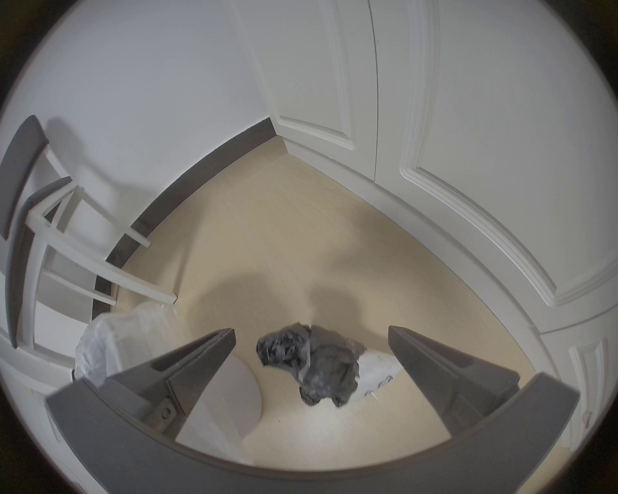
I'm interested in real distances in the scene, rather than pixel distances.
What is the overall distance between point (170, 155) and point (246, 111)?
346 millimetres

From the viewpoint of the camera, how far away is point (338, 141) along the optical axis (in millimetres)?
292

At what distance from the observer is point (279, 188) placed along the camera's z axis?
480 mm

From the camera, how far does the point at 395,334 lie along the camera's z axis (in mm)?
82

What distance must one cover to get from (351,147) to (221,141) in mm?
579

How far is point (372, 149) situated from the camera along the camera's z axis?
0.784ft

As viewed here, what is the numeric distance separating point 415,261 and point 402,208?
106 mm

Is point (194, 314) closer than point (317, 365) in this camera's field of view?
No

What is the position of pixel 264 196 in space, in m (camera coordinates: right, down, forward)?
(-0.133, -0.155, 0.478)

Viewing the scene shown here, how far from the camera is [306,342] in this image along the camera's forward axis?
0.145 m

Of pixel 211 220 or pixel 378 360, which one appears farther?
pixel 211 220

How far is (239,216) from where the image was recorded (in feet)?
1.514

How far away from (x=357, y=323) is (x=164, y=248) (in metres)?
0.666

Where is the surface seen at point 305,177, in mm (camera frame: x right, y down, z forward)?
(-11, -215, 479)

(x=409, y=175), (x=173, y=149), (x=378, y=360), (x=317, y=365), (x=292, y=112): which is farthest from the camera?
(x=173, y=149)

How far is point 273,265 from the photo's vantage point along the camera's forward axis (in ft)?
1.177

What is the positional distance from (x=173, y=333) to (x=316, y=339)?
1.386 ft

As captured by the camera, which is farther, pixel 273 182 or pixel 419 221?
pixel 273 182

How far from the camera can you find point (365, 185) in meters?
0.338

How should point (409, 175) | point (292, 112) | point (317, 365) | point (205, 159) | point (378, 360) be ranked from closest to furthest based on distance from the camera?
point (317, 365) < point (378, 360) < point (409, 175) < point (292, 112) < point (205, 159)

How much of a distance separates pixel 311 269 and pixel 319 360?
0.712ft

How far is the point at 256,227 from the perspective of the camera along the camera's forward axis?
1.396ft

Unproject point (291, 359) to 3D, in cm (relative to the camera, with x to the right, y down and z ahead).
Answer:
(-1.6, 10.2, 13.6)
